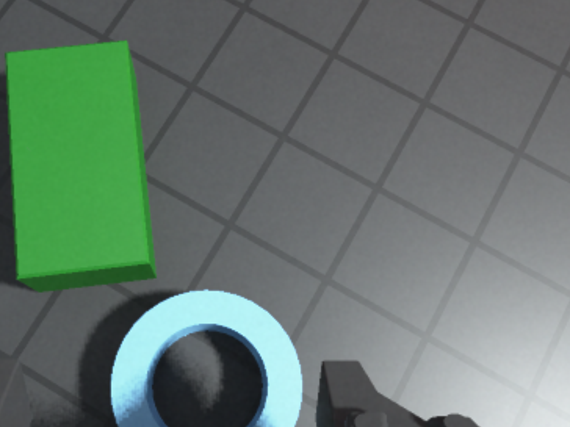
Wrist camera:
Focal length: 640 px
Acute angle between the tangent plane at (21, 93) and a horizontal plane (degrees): 0
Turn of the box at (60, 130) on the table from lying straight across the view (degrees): 82
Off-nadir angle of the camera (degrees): 17
